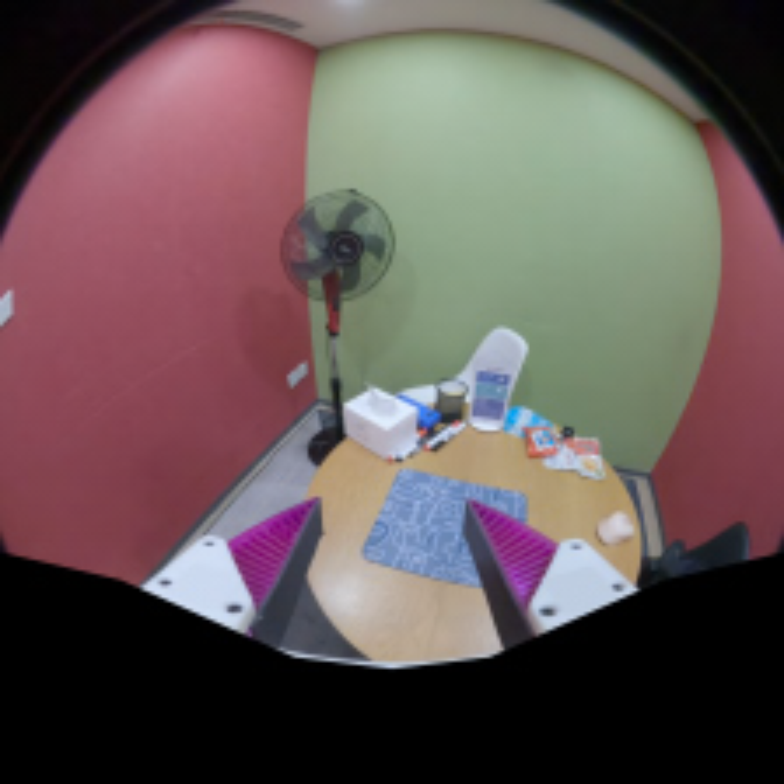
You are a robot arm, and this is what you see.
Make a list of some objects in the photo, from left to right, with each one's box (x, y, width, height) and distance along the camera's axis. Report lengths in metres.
- black standing fan: [280, 189, 116, 277]; 0.996 m
- white tissue box: [343, 392, 73, 66]; 0.677 m
- blue patterned placemat: [364, 469, 164, 119]; 0.554 m
- blue plastic object: [396, 396, 45, 34]; 0.808 m
- white chair: [399, 329, 129, 77]; 1.206 m
- blue snack packet: [504, 406, 49, 32]; 0.868 m
- orange snack packet: [525, 427, 35, 31]; 0.736 m
- orange snack packet: [564, 438, 38, 17]; 0.740 m
- beige round object: [598, 511, 36, 35]; 0.468 m

